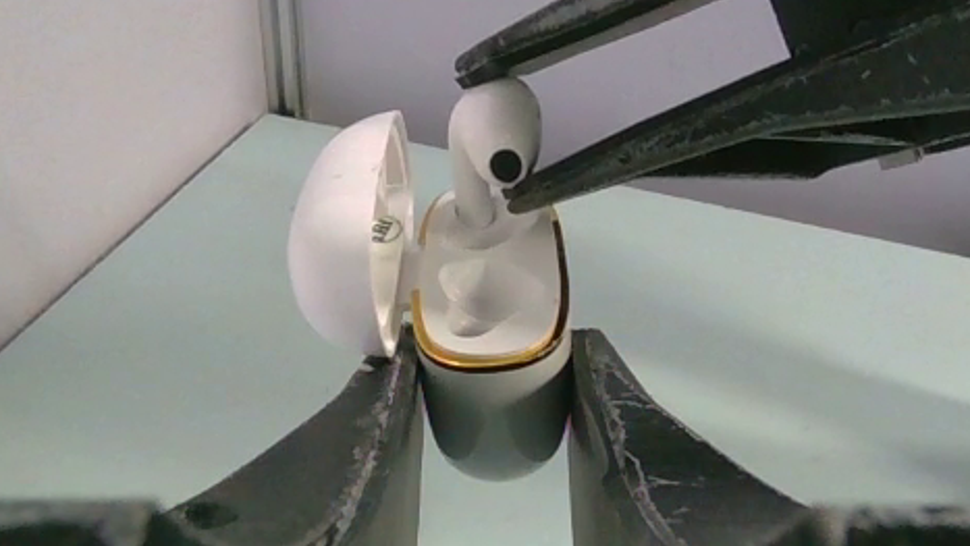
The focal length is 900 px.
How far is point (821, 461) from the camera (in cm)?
55.9
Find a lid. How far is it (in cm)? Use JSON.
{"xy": [352, 208], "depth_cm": 12.5}
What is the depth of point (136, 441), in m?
0.54
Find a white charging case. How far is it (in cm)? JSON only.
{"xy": [376, 275], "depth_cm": 12.3}
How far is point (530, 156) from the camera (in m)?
0.14
